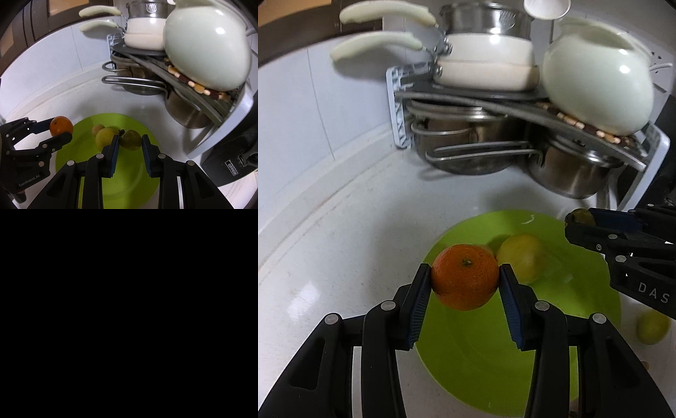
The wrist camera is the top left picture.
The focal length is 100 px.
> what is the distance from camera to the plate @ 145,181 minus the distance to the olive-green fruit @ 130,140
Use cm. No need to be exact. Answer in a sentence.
Compared with the olive-green fruit @ 130,140, the plate @ 145,181 is farther from the lens by 2 cm.
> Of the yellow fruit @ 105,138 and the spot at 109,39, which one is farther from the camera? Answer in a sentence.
Between the spot at 109,39 and the yellow fruit @ 105,138, the object deeper in the scene is the spot at 109,39.
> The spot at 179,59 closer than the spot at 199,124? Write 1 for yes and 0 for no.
1
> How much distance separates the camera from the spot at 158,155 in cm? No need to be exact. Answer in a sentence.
The scene depth at the spot at 158,155 is 8 cm.
